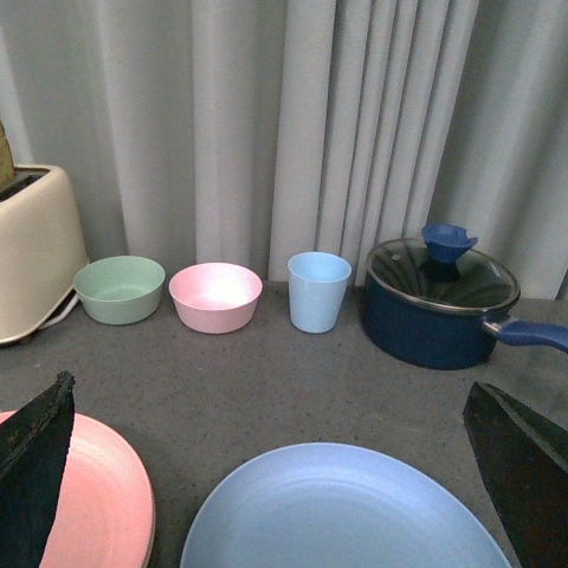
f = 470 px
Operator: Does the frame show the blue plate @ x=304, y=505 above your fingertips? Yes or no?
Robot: No.
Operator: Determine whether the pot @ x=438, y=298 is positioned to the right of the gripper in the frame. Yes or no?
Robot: Yes
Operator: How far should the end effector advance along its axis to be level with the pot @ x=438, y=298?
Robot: Projected onto the approach axis, the distance from the fingertips to the pot @ x=438, y=298 comes to 34.5 cm.
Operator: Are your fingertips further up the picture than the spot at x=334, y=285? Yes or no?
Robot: No.
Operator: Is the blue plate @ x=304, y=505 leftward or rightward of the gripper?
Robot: For alignment with the blue plate @ x=304, y=505, the direction of travel is right.
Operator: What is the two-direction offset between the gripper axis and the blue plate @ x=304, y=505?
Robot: To center the blue plate @ x=304, y=505 on the tool axis, the gripper moves 5.3 cm to the right and 26.5 cm down.
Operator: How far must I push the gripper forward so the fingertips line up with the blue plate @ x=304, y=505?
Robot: Along the tool axis, the blue plate @ x=304, y=505 sits beyond the tool tip by 16.1 cm.
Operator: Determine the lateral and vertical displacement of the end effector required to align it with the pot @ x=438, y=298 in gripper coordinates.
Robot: The alignment correction needed for the pot @ x=438, y=298 in the end effector's frame is 21.1 cm to the right and 18.4 cm down.
